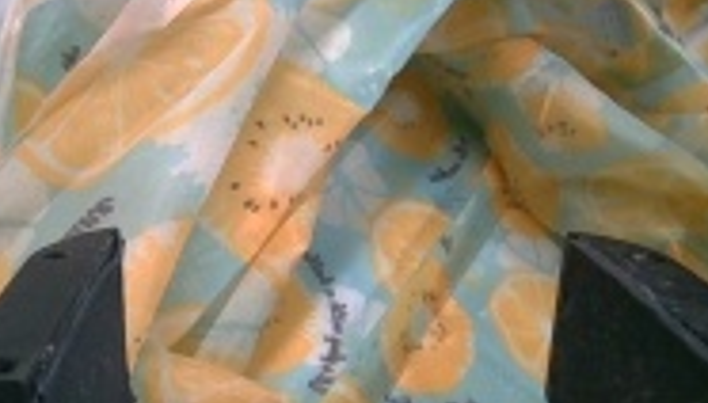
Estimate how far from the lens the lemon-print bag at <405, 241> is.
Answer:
0.276 m
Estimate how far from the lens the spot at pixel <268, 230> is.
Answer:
0.156 m
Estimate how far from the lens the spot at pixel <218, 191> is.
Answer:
0.155 m
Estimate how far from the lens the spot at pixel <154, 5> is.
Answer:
0.135 m
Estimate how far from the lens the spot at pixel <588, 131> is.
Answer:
0.287 m
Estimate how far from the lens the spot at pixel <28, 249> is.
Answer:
0.126 m
